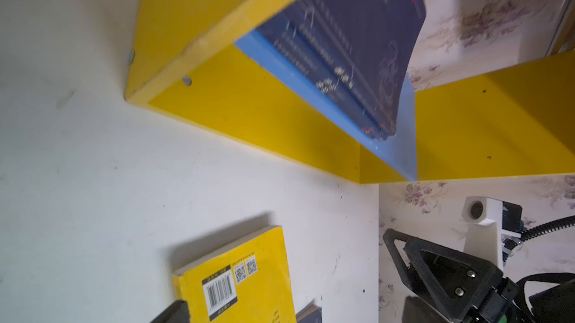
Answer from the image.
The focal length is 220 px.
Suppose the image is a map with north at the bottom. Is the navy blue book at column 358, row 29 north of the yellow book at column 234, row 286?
no

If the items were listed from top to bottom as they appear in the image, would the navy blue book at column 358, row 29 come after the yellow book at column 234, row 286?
no

